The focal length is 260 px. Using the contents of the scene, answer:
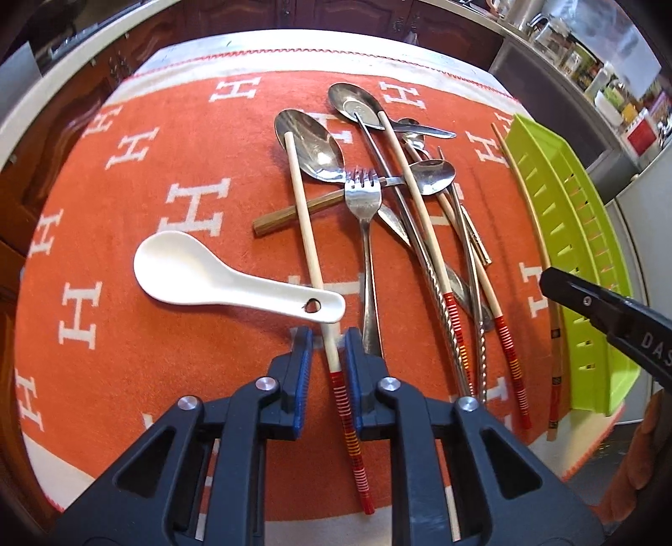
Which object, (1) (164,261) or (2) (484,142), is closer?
(1) (164,261)

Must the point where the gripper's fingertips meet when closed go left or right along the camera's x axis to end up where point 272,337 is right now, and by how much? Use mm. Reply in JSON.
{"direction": "left", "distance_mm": 29}

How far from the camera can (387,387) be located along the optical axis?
7.6 cm

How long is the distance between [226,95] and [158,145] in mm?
84

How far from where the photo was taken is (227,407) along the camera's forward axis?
0.070 meters

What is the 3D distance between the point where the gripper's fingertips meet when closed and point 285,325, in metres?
0.023

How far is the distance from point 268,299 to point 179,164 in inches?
5.37

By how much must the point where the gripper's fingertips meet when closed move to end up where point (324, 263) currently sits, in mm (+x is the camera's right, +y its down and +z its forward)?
(-3, -35, 16)

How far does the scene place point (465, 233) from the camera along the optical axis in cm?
15.7

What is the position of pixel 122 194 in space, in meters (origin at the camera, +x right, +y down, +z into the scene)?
(-0.161, -0.055, 0.148)

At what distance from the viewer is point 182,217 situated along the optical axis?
14.7 centimetres

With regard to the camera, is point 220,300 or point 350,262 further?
point 350,262

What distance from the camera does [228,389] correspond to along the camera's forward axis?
11.4 cm

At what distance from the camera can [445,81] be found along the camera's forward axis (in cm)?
26.8

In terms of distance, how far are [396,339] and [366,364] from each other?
5.0cm

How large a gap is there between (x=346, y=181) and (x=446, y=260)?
0.268 ft

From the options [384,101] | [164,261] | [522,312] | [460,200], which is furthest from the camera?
[384,101]

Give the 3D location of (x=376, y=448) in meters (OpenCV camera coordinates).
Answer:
(0.025, 0.098, 0.111)

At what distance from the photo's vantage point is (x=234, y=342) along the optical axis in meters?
0.124

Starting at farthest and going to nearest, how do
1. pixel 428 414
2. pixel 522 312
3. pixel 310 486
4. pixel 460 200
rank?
pixel 460 200
pixel 522 312
pixel 310 486
pixel 428 414

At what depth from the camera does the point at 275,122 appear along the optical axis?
0.506ft

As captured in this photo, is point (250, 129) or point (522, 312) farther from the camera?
point (250, 129)

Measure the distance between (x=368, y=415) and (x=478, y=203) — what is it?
18.4 cm

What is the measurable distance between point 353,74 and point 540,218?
0.818ft

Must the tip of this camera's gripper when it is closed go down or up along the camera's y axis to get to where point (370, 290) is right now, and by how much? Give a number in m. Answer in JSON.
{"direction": "up", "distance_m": 0.021}

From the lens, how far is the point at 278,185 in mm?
163

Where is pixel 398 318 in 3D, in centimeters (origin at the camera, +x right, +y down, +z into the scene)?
(3.9, 3.0, 13.9)
